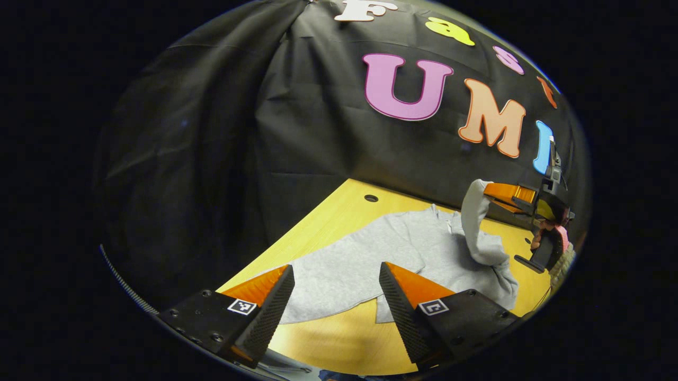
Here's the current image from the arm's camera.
From where the picture was taken, the point at x=398, y=108 is about five hundred thirteen millimetres away.
Of the pair the point at x=231, y=97 and the point at x=338, y=154, the one farther out is the point at x=338, y=154.
In the depth comparison of the point at x=353, y=306 and the point at x=226, y=270, the closer one is the point at x=353, y=306.
The point at x=342, y=107 is at a depth of five hundred seventy-five millimetres.
